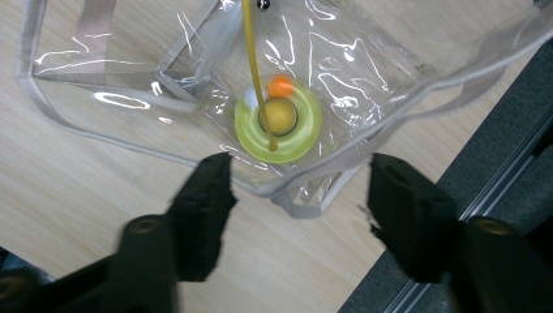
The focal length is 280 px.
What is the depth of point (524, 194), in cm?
111.1
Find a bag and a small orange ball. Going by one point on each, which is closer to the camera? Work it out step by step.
Bag: pixel (133, 74), depth: about 30.5 cm
Small orange ball: pixel (281, 88), depth: about 27.6 cm
Comparison: 27.6 < 30.5
Closer: small orange ball
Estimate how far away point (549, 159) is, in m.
1.105
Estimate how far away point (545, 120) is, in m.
1.086
